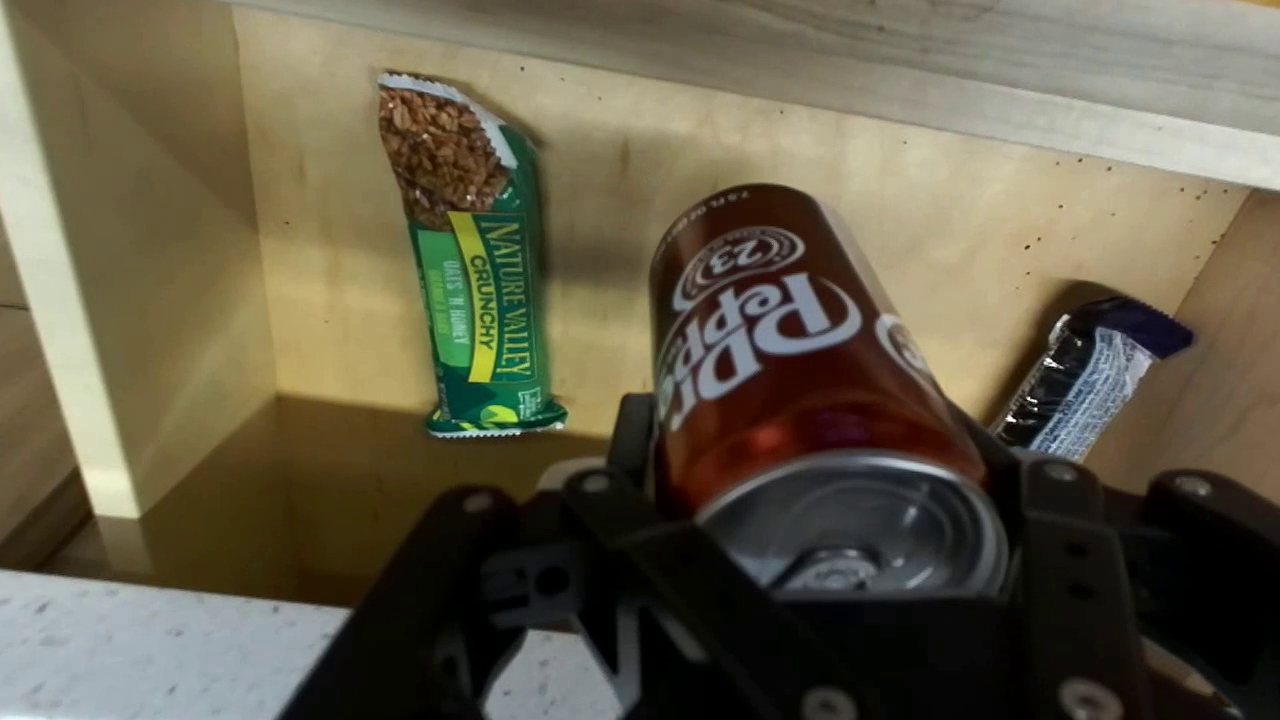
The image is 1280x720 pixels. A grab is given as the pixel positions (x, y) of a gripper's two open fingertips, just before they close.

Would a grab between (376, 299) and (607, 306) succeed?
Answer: Yes

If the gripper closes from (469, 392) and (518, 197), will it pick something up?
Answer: No

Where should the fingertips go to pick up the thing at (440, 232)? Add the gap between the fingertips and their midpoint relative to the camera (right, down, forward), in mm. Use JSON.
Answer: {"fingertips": [[403, 269], [573, 272]], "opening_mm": 61, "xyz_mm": [-57, -29, 263]}

